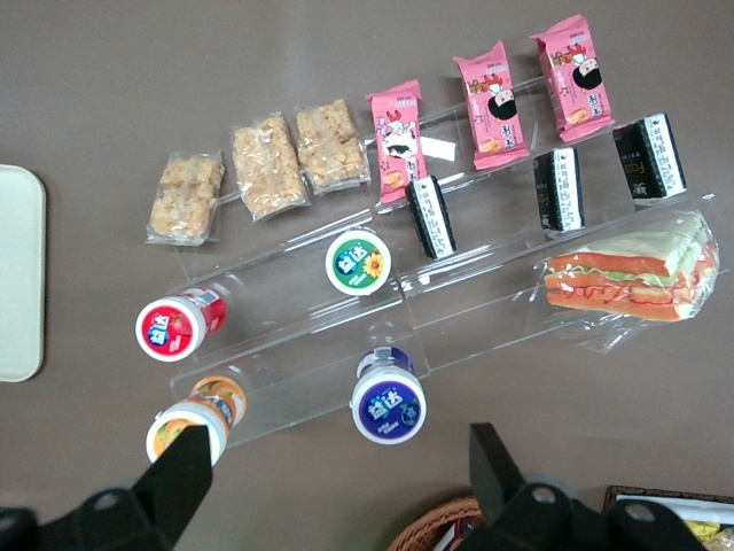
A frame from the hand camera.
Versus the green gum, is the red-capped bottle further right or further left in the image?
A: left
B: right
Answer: A
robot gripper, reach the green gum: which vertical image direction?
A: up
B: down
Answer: A
